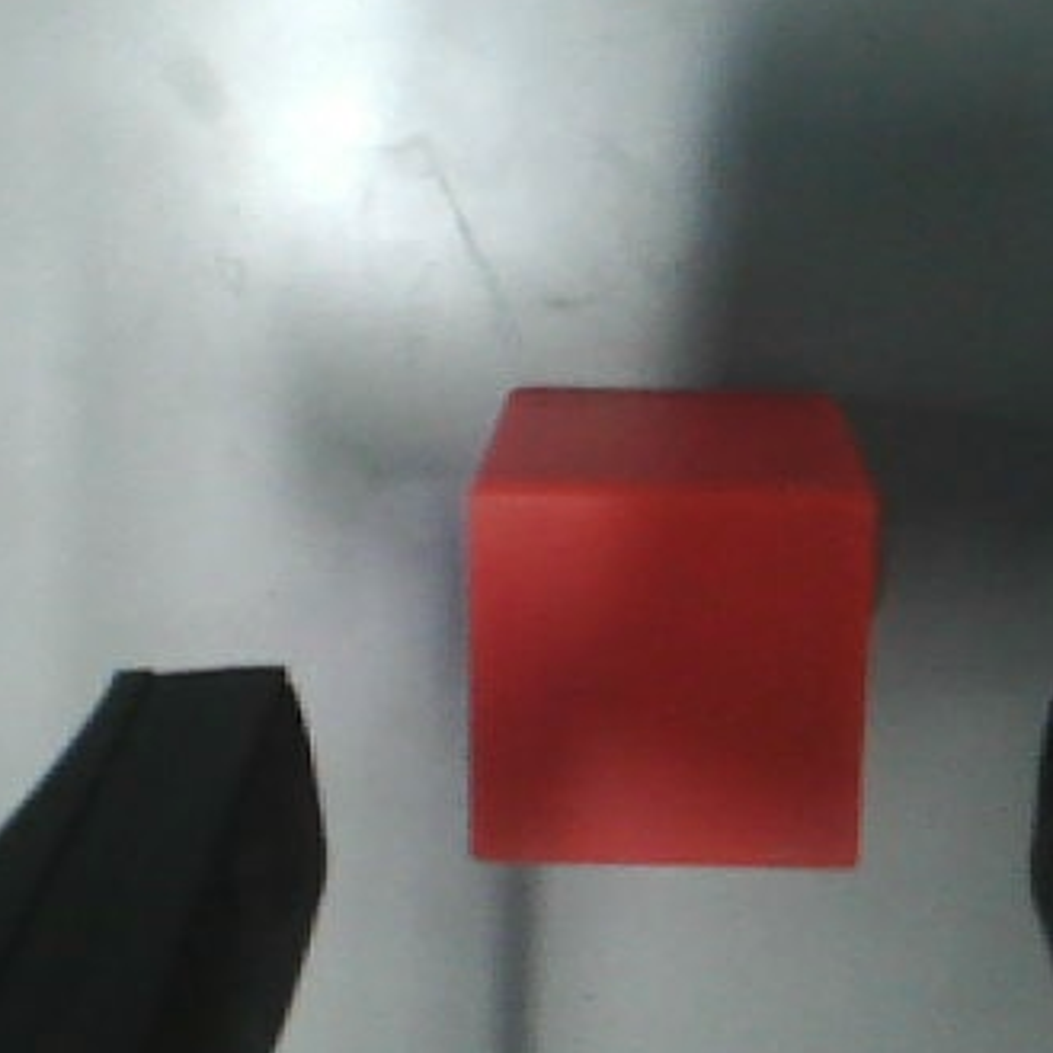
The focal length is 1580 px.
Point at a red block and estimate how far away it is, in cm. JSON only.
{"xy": [673, 545], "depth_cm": 13.6}
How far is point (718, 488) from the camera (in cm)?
13.6
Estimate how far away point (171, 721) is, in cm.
10.6
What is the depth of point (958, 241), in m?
0.165
